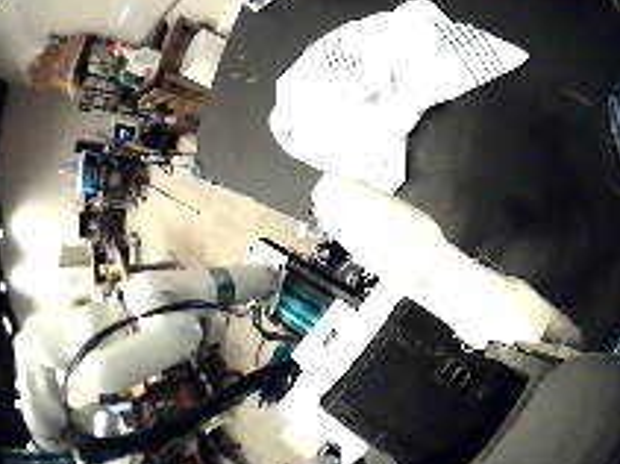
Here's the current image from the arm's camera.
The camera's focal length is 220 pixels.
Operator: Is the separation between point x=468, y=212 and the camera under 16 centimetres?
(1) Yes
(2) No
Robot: 2
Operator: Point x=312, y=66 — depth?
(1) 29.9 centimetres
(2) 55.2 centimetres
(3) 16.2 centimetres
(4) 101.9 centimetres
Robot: 1
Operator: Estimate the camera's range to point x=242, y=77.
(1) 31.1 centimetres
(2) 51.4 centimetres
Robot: 2
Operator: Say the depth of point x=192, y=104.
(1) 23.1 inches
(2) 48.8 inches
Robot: 2
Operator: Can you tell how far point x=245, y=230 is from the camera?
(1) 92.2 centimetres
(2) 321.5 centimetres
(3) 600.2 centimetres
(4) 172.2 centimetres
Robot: 4
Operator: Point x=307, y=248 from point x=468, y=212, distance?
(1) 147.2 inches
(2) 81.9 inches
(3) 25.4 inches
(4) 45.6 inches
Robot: 4
